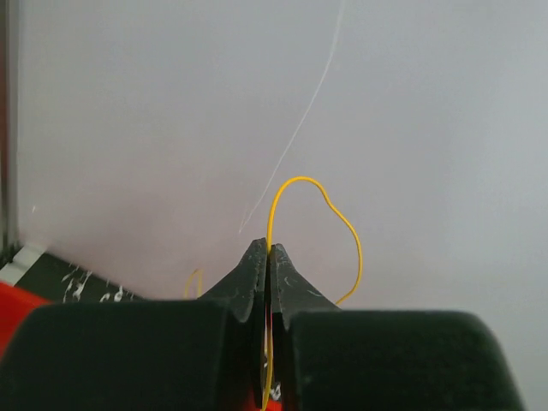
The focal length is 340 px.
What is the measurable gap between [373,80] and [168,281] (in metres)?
0.348

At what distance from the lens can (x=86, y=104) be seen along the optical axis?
0.270 m

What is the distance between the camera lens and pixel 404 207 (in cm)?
27.3

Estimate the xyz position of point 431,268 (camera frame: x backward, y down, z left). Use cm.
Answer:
(-31.5, 5.7, -14.9)

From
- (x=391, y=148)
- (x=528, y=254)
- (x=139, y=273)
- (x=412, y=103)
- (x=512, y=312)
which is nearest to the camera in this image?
(x=412, y=103)

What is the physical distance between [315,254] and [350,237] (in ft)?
0.143

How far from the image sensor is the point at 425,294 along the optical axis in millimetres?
344

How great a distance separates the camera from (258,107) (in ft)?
0.788

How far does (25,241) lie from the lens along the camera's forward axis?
43.8cm

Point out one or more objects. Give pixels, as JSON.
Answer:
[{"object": "thin yellow cable", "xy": [300, 178]}]

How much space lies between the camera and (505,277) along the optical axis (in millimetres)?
306

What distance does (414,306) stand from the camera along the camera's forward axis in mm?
360

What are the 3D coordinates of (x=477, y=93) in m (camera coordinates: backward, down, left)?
(-0.204, -0.071, -0.125)

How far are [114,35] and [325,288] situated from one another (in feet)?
0.757

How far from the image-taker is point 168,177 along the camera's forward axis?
30.5cm

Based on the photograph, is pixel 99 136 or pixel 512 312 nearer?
pixel 99 136

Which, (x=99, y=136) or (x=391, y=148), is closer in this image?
(x=391, y=148)

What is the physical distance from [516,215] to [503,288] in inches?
3.86
